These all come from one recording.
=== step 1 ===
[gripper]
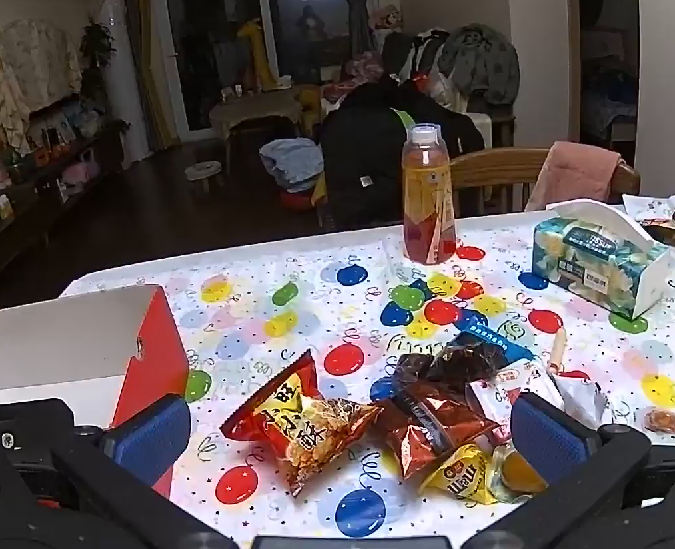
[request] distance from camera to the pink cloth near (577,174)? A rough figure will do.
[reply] 1.0 m
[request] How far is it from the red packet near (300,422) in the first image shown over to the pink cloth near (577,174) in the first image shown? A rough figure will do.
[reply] 0.9 m
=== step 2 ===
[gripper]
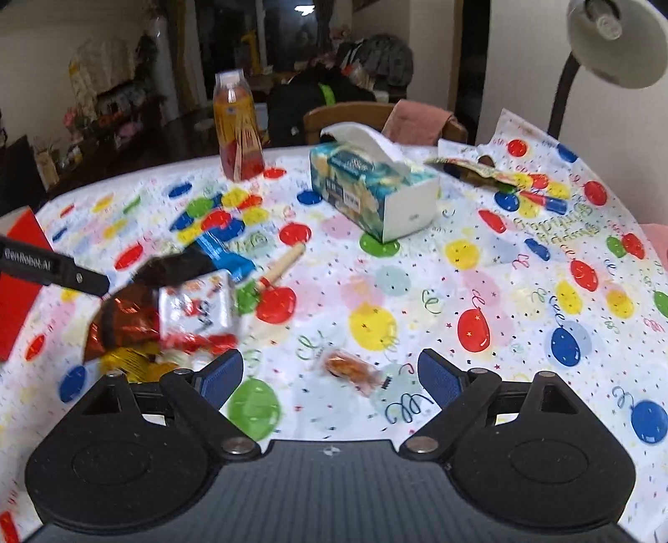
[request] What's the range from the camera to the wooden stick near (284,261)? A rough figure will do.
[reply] 0.3 m
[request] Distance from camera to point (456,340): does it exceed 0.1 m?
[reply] Yes
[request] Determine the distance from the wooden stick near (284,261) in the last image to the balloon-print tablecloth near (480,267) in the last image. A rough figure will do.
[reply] 0.2 m
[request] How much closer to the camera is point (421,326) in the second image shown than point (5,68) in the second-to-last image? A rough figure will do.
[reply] 2.5 m
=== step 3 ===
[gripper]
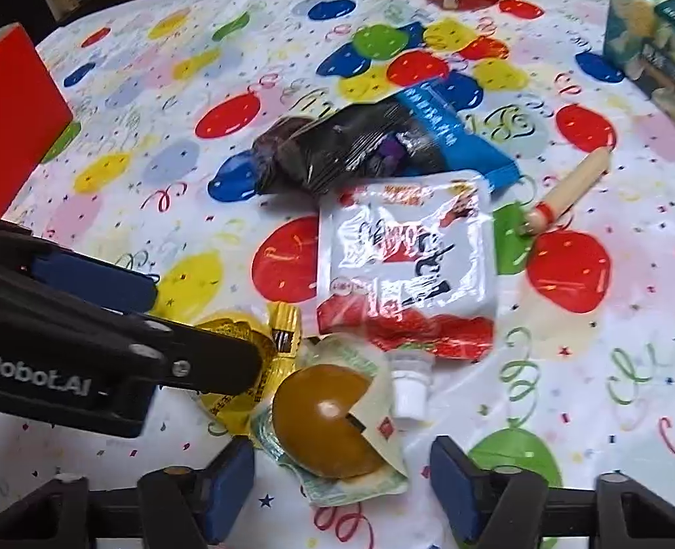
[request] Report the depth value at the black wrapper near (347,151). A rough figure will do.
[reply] 0.2 m
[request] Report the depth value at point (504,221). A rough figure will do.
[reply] 0.2 m
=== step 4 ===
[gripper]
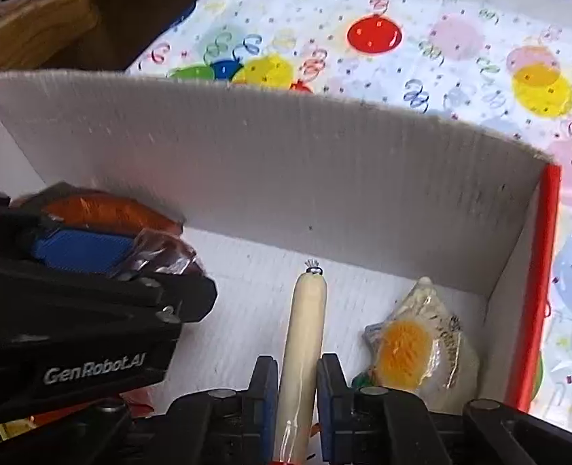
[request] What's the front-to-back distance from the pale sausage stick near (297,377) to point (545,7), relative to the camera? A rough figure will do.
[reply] 0.2 m
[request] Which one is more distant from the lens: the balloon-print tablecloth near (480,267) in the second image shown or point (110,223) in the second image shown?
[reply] Point (110,223) in the second image shown
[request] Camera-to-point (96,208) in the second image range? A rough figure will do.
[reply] 0.5 m
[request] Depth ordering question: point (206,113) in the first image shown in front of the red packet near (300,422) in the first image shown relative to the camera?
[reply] No
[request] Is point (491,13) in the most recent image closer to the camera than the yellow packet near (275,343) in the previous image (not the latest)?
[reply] No
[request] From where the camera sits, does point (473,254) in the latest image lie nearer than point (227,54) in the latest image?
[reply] Yes
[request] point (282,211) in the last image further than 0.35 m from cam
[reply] No
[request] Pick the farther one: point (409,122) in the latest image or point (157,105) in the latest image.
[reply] Point (157,105) in the latest image
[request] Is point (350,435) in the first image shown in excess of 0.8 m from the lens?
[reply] No
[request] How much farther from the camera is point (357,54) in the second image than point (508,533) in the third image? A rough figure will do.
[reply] 2.2 m
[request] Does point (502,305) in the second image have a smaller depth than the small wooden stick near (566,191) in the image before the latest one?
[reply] No
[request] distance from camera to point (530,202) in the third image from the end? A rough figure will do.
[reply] 0.4 m
